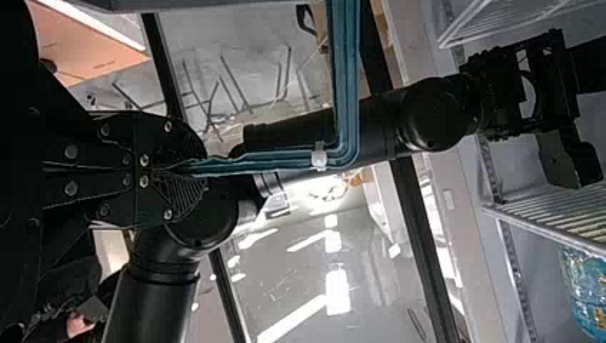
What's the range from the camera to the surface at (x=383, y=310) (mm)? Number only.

692

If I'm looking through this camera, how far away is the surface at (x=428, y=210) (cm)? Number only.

57.7

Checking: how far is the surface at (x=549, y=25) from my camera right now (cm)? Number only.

51.3

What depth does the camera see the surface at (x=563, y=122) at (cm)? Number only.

33.5

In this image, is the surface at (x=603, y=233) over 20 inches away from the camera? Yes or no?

No.

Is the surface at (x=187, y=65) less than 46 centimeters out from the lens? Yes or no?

No.

